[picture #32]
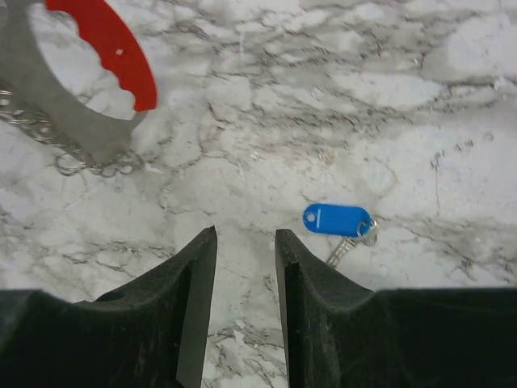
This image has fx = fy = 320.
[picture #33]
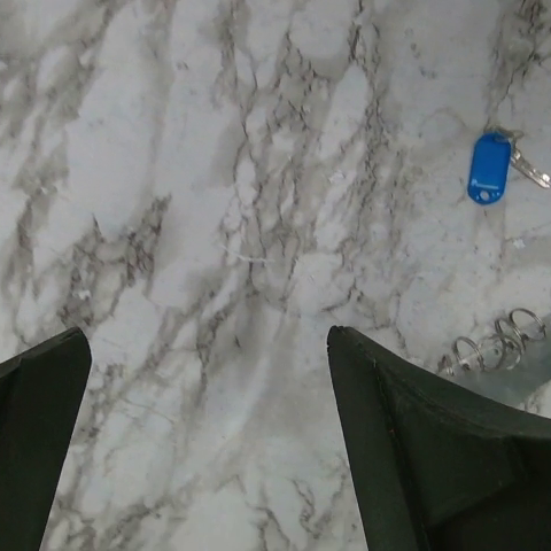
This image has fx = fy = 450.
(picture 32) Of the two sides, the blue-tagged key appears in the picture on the right.
